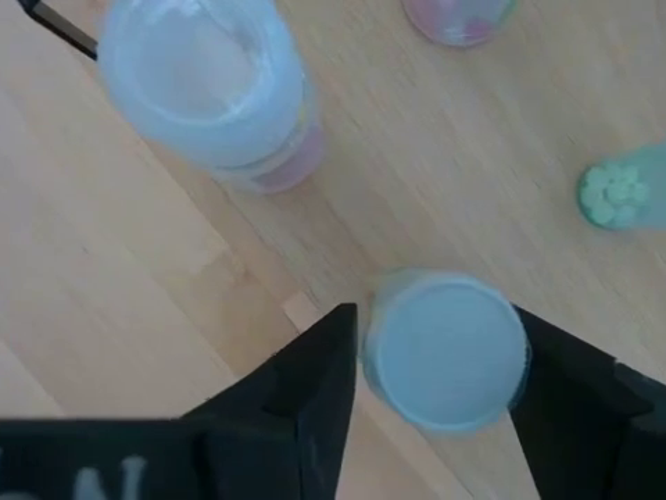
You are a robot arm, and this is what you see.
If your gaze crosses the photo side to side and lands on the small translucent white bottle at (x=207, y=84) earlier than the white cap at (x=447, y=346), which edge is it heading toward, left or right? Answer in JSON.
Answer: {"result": "right"}
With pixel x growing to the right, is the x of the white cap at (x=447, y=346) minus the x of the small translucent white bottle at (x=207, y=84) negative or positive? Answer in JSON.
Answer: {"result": "positive"}
